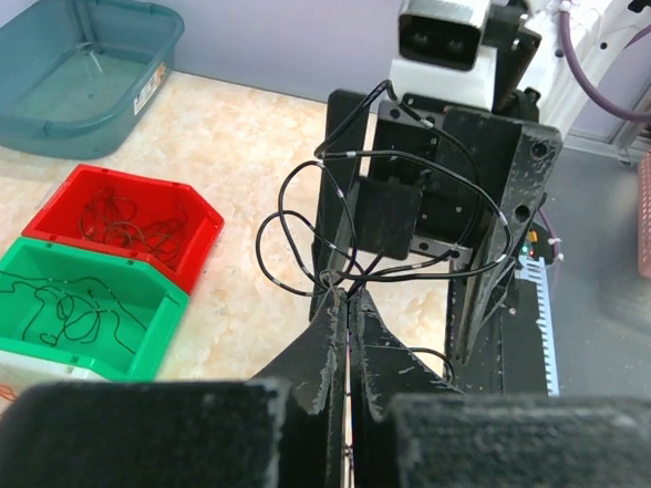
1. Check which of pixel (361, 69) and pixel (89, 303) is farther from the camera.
pixel (361, 69)
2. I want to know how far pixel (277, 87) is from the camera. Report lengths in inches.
36.3 in
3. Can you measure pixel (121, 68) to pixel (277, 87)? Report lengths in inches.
10.9 in
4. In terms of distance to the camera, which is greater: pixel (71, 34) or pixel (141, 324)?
pixel (71, 34)
